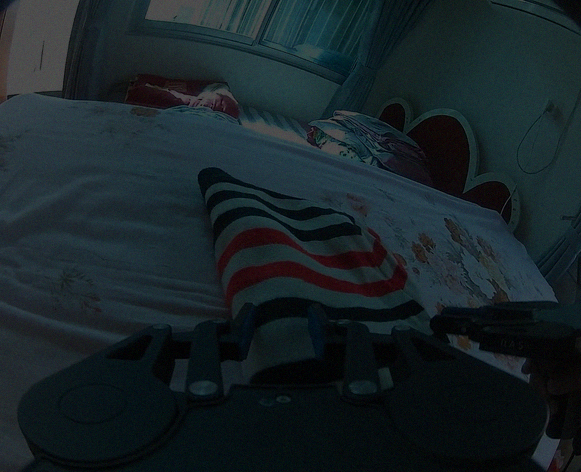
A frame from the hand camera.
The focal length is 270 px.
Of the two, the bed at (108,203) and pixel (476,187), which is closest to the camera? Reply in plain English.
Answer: Should be the bed at (108,203).
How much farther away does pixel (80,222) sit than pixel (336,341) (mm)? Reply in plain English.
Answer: Roughly 109mm.
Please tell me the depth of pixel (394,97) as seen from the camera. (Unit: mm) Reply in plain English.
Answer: About 1886mm.
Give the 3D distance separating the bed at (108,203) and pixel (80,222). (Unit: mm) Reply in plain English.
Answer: Estimated: 42mm.
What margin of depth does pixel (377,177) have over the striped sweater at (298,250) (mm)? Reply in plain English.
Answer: Just about 408mm.
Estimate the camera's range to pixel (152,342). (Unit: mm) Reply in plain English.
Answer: The depth is 80mm.
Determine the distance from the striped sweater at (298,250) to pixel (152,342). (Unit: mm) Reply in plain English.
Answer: About 166mm apart.
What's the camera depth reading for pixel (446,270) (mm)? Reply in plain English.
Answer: Looks like 452mm.
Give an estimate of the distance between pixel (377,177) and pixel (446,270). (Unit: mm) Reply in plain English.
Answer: Around 299mm, point to point.
